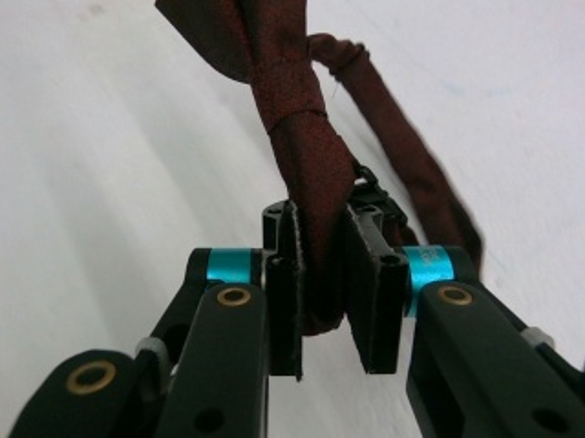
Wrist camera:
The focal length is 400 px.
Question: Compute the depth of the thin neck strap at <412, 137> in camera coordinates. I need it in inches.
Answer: around 8.1 inches

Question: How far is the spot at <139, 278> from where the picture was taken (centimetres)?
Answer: around 17.2 centimetres

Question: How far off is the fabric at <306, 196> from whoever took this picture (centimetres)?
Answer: around 9.3 centimetres

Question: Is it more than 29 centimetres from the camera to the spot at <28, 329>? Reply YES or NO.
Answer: NO

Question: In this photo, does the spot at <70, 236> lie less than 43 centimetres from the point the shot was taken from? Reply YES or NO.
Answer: YES

